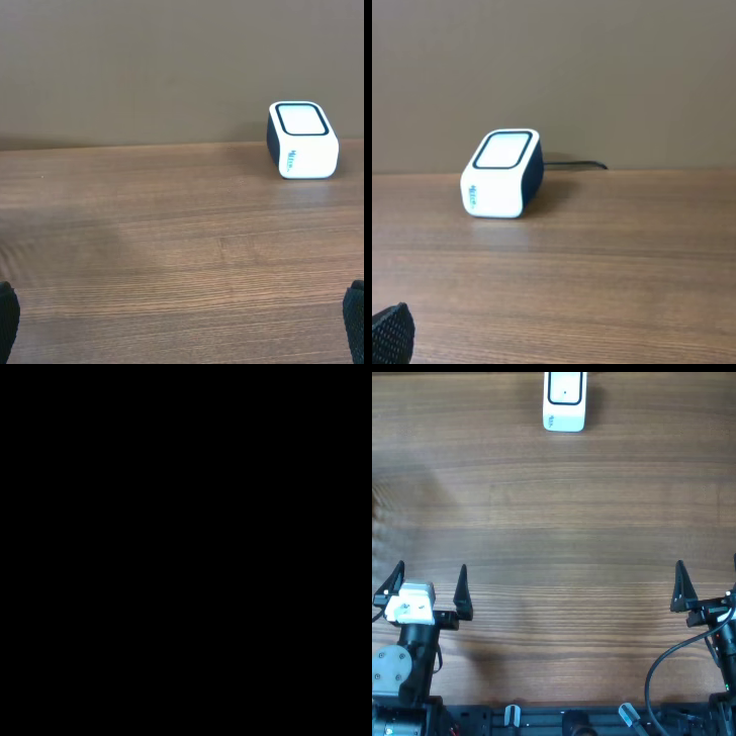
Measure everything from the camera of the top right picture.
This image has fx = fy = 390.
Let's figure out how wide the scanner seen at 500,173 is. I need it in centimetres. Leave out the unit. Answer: 11.0
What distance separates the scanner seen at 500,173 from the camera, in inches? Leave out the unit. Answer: 20.3
